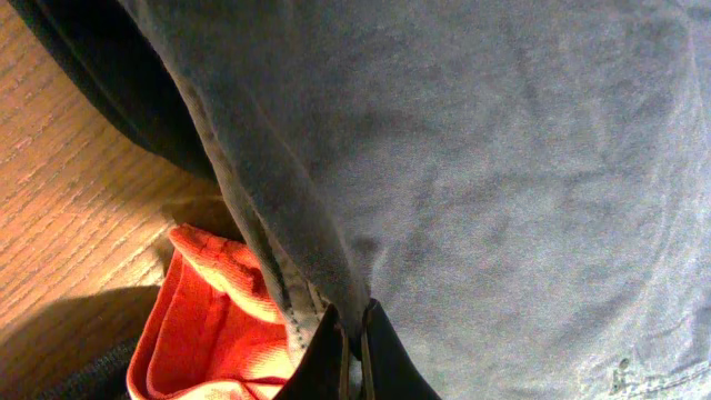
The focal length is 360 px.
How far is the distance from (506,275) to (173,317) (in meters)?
0.106

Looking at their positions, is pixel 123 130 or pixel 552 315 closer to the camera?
pixel 123 130

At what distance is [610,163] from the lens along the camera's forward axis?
0.122m

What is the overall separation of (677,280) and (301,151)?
0.521 feet

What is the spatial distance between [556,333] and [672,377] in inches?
3.10

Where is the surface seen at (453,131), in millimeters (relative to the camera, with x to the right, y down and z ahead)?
(31, -20, 108)

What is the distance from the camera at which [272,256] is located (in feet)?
0.323

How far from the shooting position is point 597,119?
11.7cm

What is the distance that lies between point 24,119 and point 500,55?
0.140m

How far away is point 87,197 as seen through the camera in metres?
0.112

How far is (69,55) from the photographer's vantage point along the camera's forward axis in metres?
0.095

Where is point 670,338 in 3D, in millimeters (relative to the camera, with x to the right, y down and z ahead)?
(136, 60, 152)

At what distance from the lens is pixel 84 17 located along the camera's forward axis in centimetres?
9.2

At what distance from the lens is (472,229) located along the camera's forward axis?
0.378 feet

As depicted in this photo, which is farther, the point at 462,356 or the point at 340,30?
the point at 462,356

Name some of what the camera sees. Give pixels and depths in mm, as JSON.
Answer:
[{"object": "grey garment", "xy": [501, 167], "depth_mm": 114}]

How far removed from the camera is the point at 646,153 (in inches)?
4.86
